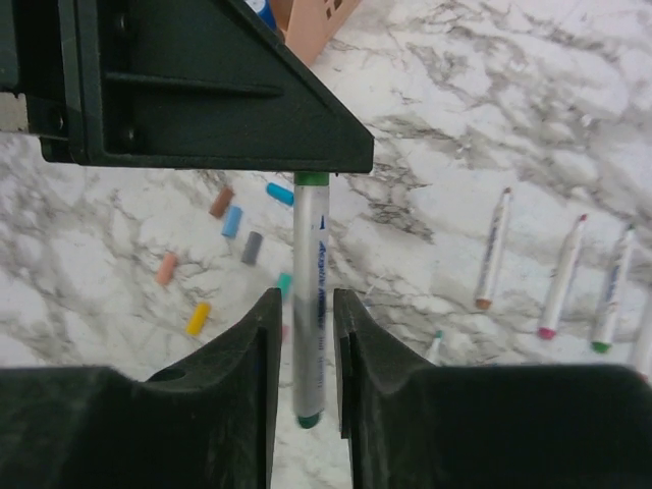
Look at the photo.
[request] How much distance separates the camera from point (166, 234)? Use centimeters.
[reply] The camera is 41.2 centimeters from point (166, 234).
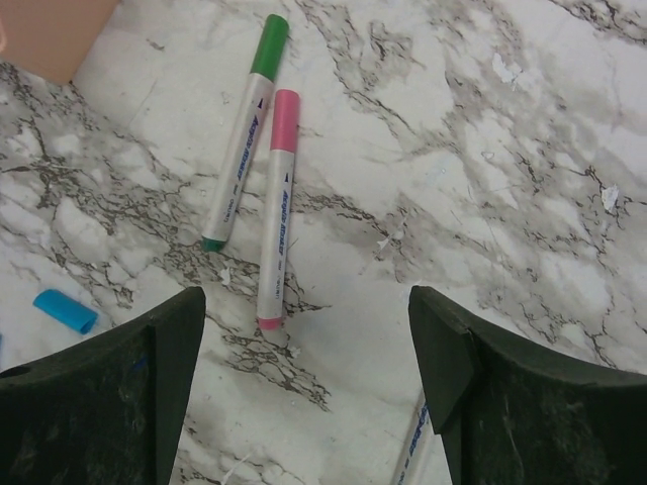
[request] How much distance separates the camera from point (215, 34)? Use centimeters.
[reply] The camera is 20.7 centimeters from point (215, 34).
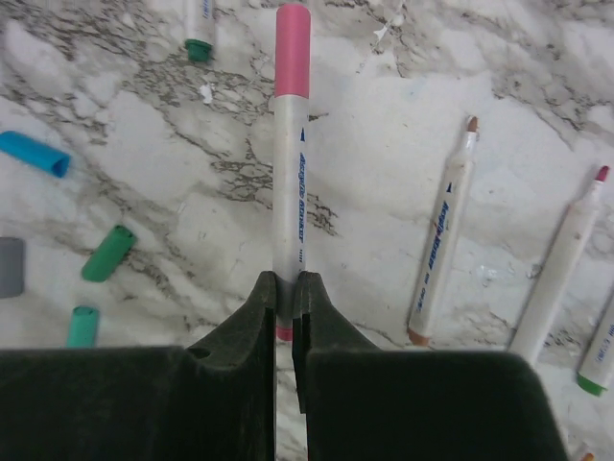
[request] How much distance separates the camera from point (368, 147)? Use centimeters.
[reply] The camera is 18.2 centimeters from point (368, 147).
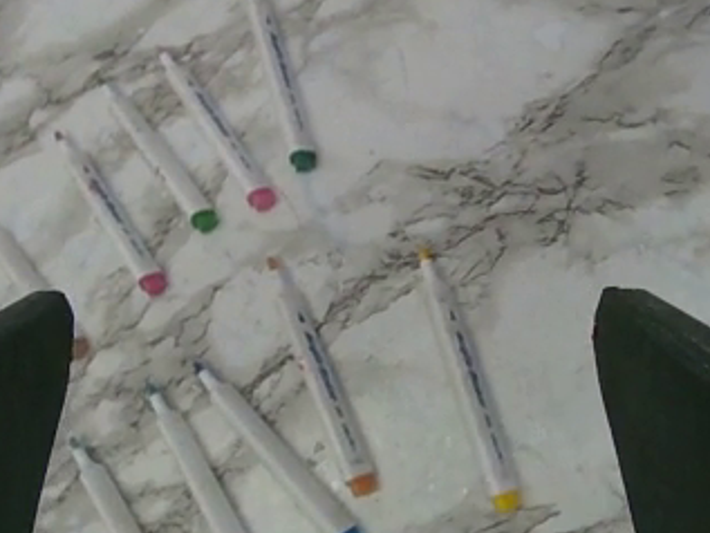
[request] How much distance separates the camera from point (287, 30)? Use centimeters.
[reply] The camera is 43.1 centimeters from point (287, 30).
